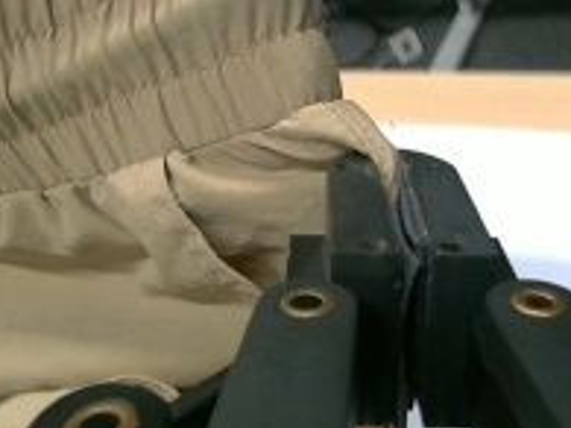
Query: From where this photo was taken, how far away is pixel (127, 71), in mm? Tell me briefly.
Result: Pixel (127, 71) is at a depth of 168 millimetres.
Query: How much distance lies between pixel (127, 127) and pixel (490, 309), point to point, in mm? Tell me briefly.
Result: In the real scene, pixel (127, 127) and pixel (490, 309) are separated by 128 millimetres, point to point.
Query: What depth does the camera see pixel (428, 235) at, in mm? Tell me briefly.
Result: Relative to the camera, pixel (428, 235) sits at a depth of 80 millimetres.
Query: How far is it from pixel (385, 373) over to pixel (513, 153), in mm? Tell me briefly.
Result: Measured point to point, pixel (385, 373) and pixel (513, 153) are 309 millimetres apart.
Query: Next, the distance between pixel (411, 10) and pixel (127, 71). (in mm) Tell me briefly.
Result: The Euclidean distance from pixel (411, 10) to pixel (127, 71) measures 1780 millimetres.
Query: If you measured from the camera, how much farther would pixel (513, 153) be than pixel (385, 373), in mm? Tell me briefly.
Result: Pixel (513, 153) is more remote from the camera than pixel (385, 373) by 279 millimetres.
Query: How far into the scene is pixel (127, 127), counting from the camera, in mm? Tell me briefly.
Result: From where the picture was taken, pixel (127, 127) is about 174 millimetres away.
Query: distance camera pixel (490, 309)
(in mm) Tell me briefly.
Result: The range from the camera to pixel (490, 309) is 68 millimetres.
